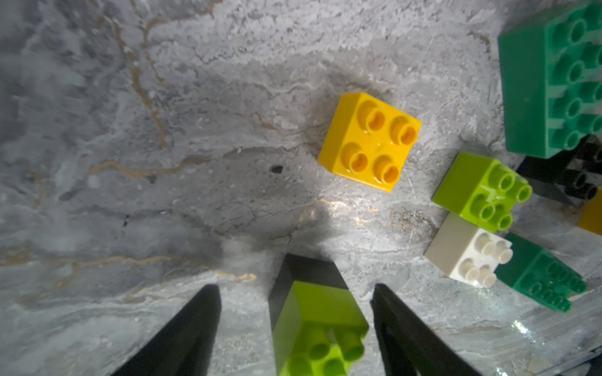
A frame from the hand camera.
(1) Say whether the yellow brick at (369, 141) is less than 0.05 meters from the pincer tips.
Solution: no
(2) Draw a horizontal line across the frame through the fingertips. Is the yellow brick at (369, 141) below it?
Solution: no
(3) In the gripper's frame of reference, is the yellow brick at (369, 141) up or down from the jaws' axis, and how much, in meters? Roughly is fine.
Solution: 0.06 up
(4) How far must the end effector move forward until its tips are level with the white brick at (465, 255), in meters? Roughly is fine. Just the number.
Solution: 0.03
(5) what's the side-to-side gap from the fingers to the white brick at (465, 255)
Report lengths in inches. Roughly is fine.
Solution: 4 right
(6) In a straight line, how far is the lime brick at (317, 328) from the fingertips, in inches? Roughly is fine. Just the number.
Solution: 1
